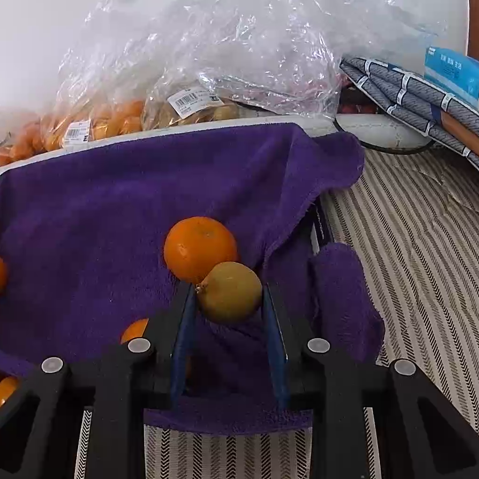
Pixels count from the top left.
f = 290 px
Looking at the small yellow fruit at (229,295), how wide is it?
24 mm
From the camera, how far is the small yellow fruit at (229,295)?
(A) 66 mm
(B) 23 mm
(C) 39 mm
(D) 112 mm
(D)
